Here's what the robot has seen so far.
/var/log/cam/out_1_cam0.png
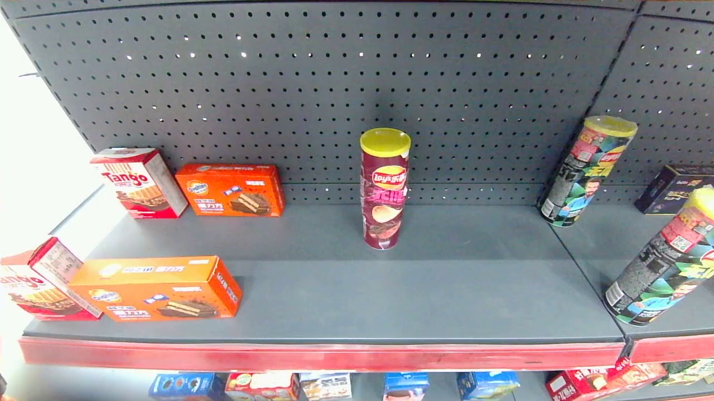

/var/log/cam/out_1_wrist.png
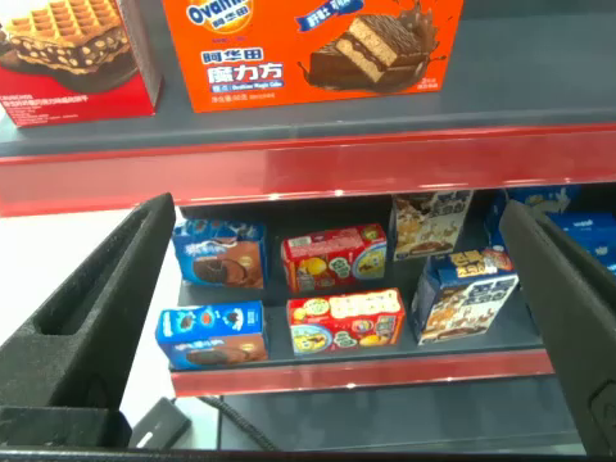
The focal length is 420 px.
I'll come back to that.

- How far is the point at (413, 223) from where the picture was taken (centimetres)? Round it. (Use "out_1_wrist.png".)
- 53 centimeters.
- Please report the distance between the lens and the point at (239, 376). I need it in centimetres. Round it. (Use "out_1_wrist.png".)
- 53 centimeters.
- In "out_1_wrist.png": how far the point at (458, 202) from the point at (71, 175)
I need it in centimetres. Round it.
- 44 centimeters.
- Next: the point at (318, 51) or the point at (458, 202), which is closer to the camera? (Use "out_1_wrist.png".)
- The point at (318, 51).
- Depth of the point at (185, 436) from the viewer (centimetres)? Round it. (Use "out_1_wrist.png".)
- 81 centimeters.
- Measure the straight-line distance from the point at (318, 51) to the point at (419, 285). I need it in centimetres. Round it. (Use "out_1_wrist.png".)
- 36 centimeters.
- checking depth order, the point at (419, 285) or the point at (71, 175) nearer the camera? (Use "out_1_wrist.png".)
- The point at (71, 175).
